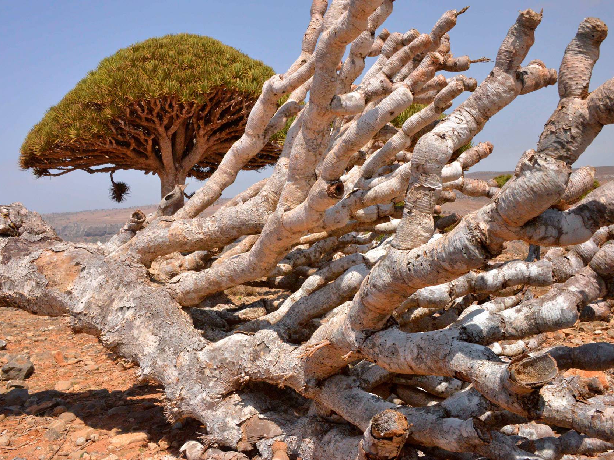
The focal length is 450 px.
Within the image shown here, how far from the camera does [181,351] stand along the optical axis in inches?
146

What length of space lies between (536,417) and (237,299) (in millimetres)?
5611

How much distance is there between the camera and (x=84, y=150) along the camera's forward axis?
34.9 feet

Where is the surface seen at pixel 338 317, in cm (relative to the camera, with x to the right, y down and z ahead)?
(21, 60, 305)

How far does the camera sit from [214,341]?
425 centimetres

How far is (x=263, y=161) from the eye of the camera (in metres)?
12.6

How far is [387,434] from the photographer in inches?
83.2

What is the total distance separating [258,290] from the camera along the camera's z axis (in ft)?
24.5

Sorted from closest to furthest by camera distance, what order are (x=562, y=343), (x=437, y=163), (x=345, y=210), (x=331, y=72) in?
(x=437, y=163) < (x=331, y=72) < (x=345, y=210) < (x=562, y=343)

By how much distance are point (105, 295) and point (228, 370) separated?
1374 mm

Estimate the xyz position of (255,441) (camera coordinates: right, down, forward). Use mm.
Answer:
(-375, 1547, 3266)

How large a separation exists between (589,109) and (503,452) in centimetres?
172

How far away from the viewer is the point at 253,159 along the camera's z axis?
12634mm

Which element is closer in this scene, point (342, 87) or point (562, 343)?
point (342, 87)

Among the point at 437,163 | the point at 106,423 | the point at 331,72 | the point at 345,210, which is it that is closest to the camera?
the point at 437,163

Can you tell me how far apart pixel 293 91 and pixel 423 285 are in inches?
128

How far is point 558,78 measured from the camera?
1.90 m

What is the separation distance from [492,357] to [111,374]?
4627 mm

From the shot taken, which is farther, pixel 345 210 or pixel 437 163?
pixel 345 210

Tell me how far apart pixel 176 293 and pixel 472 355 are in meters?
2.90

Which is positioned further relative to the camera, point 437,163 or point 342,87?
point 342,87

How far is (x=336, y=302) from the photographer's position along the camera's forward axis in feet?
12.8

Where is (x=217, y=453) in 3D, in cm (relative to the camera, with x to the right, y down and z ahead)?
(-65, 162, 323)
